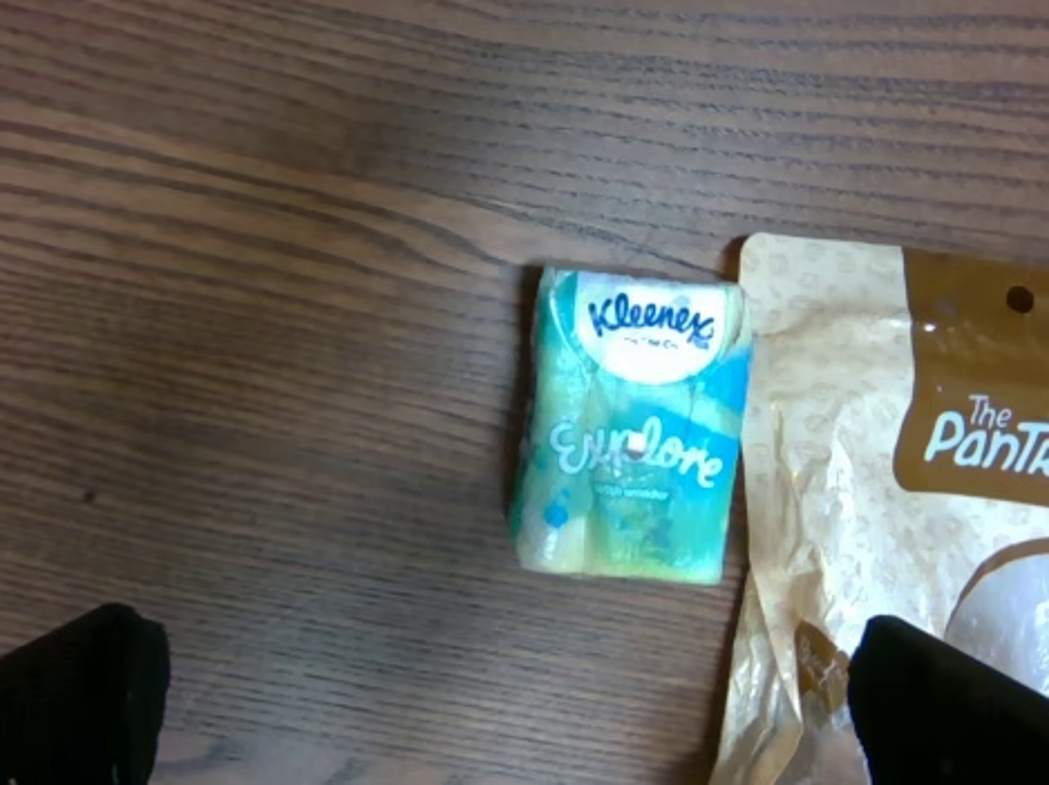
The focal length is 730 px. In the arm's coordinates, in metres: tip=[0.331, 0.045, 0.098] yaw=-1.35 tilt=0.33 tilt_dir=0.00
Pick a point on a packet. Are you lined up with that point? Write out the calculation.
Packet: pixel (978, 434)
Where the gripper would land: (468, 463)
Error right in the image ≈ 0.129 m
Error up in the image ≈ 0.013 m
Image right, in the arm's axes = (cos(yaw), sin(yaw)) = (cos(-1.35), sin(-1.35)) = (0.219, -0.976)
Image up, in the arm's axes = (-sin(yaw), cos(yaw)) = (0.976, 0.219)
Move = error right × image right + error up × image up = 0.129 × (0.219, -0.976) + 0.013 × (0.976, 0.219) = (0.041, -0.123) m
Goal = tip + move = (0.331, 0.045) + (0.041, -0.123) = (0.372, -0.078) m
Length of the move = √(0.041² + (-0.123)²) = 0.130 m
Lined up (within 0.02 m)? 0.130 ≥ 0.02, so no
